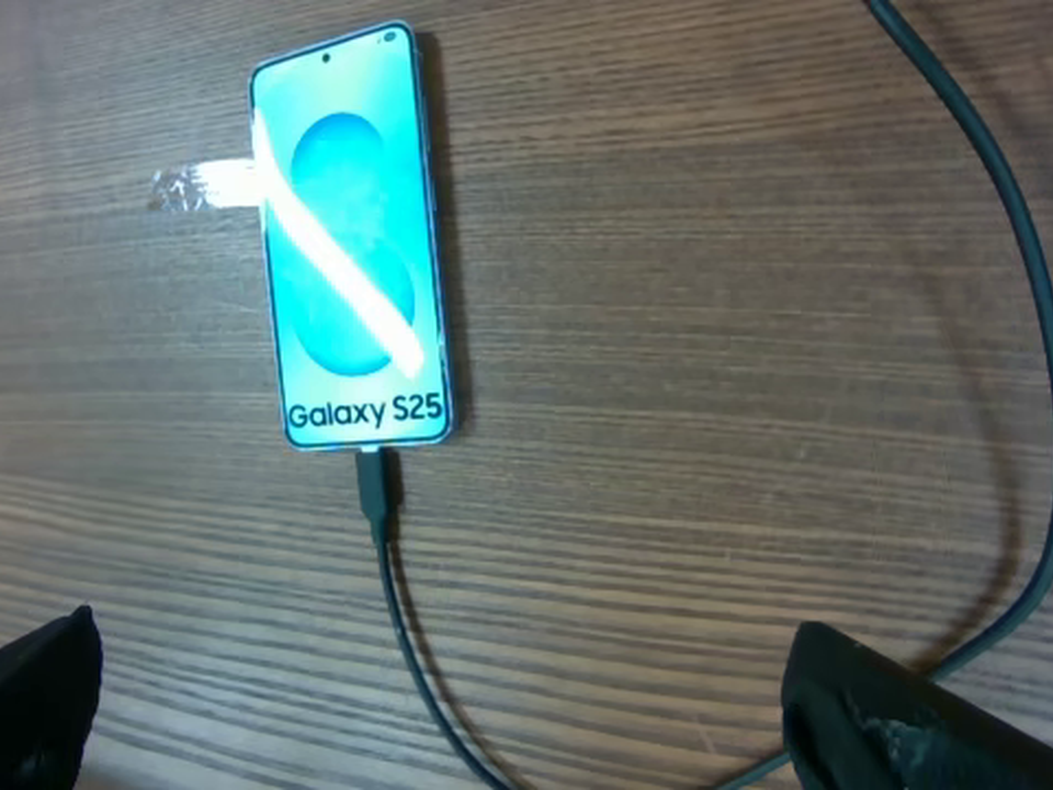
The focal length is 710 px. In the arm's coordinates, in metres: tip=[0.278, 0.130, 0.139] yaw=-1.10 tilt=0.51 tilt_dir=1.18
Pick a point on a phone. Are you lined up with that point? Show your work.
Phone: pixel (341, 139)
Where the gripper would land: (600, 478)
Error right in the picture ≈ -0.093 m
Error up in the picture ≈ 0.118 m
Picture right, in the arm's axes = (cos(yaw), sin(yaw)) = (cos(-1.10), sin(-1.10)) = (0.454, -0.891)
Picture up, in the arm's axes = (-sin(yaw), cos(yaw)) = (0.891, 0.454)
Move = error right * picture right + error up * picture up = -0.093 * (0.454, -0.891) + 0.118 * (0.891, 0.454) = (0.063, 0.136) m
Target = tip + move = (0.278, 0.130) + (0.063, 0.136) = (0.341, 0.266) m
Distance to move = sqrt(0.063^2 + 0.136^2) = 0.150 m
Lined up (within 0.02 m)? 0.150 >= 0.02, so no
